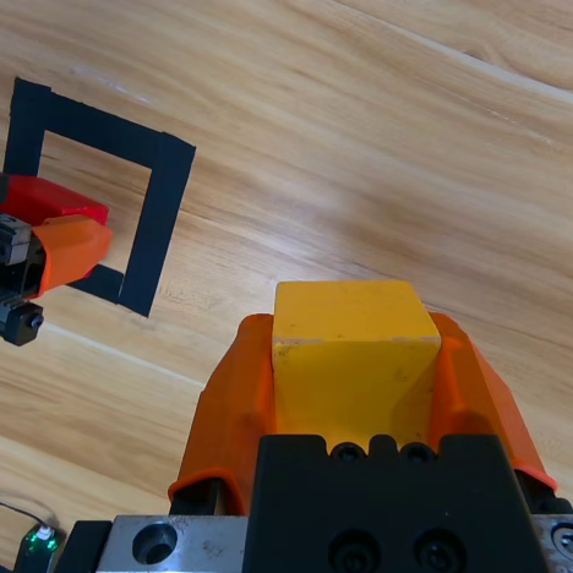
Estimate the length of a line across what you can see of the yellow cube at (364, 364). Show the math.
Physical size ≈ 4.2 cm
Edge pixels: (273, 366), (435, 363)
Size in the image = √((435 - 273)² + (366 - 363)²) = 162 px
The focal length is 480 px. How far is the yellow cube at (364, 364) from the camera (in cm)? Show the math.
Distance from the camera = focal length × physical size / size in the image = 480 × 4.2 / 162 = 12.4 cm
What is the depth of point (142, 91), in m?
0.247
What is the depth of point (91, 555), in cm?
7.5
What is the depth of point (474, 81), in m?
0.231
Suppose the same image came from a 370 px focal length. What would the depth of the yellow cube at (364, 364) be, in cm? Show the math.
Distance from the camera = focal length × physical size / size in the image = 370 × 4.2 / 162 = 9.6 cm
